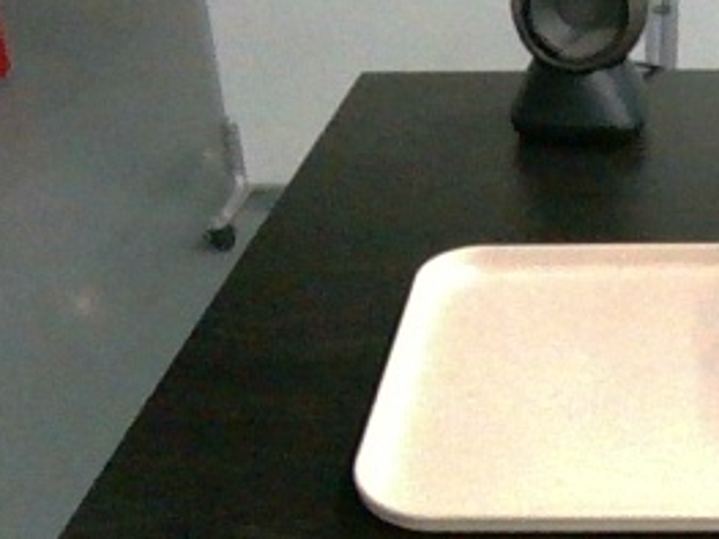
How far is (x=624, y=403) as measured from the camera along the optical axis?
0.480 metres

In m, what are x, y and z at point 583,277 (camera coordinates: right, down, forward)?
(0.120, 0.004, 0.585)

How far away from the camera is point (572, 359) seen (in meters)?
0.516

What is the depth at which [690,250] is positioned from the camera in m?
0.577

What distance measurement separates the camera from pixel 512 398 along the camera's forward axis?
0.495 meters

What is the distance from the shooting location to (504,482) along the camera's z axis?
17.46 inches

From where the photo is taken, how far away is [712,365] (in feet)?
1.617

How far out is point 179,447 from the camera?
1.641ft

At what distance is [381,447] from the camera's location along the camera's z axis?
46.5cm

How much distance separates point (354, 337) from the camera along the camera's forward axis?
1.854ft

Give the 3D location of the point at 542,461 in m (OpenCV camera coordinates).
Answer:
(0.076, 0.080, 0.453)

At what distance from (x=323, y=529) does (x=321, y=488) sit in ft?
0.086

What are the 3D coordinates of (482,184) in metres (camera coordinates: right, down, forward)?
(0.079, -0.054, 0.709)
